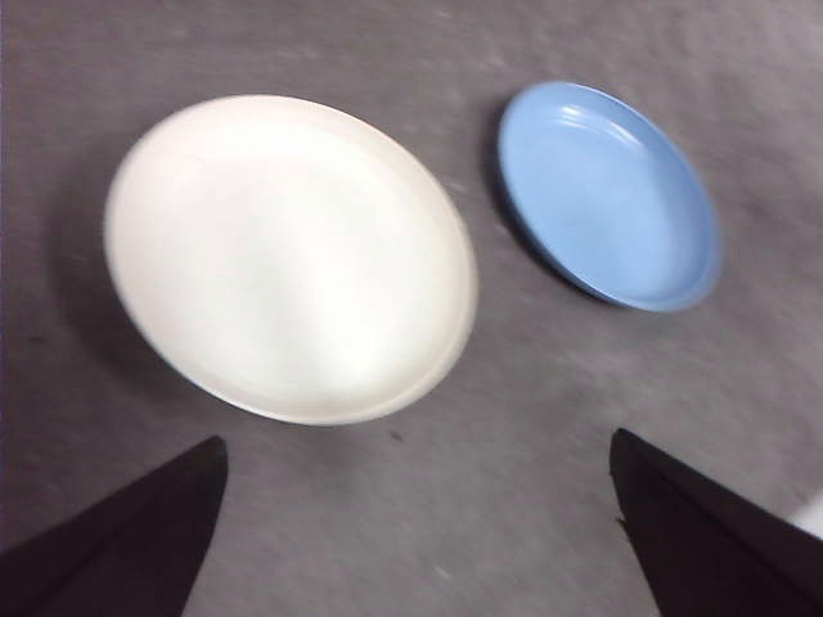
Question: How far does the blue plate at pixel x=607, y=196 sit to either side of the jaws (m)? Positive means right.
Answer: 0.153

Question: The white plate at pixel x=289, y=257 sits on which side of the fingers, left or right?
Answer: left

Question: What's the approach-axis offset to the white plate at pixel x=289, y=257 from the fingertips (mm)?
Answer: 230

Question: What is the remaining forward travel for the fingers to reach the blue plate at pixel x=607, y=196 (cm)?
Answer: 38.2

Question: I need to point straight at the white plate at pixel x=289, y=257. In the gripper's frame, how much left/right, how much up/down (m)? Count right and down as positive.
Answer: [-0.079, 0.022]

